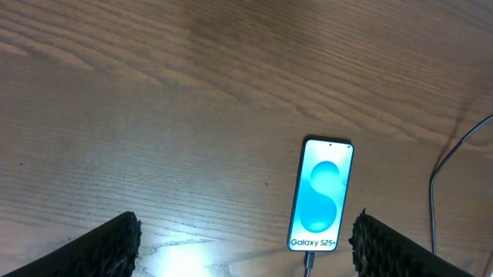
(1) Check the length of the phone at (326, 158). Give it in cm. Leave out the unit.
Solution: 16.0
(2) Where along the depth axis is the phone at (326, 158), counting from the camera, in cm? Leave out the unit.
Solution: 33.6
